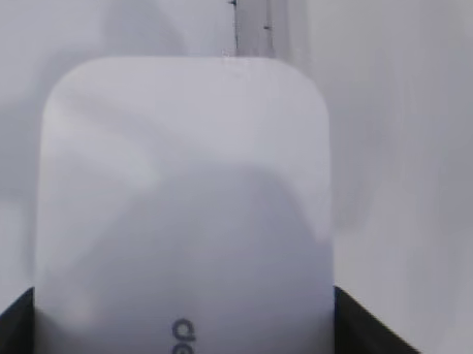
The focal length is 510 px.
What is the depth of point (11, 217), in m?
0.164
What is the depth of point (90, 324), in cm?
10.2
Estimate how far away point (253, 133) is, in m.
0.104
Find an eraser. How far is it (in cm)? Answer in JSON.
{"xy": [184, 189], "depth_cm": 10.3}
